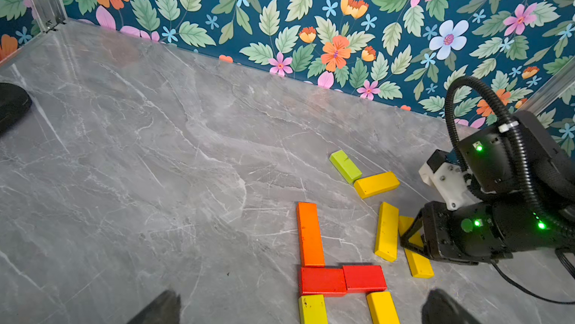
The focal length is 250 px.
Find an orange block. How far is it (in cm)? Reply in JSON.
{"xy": [308, 222], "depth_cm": 36.5}
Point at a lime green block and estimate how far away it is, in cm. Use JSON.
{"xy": [341, 160], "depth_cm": 46.8}
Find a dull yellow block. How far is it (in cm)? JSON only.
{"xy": [371, 186], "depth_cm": 44.9}
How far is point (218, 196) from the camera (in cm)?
36.2
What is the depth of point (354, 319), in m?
0.32
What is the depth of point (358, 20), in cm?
56.7
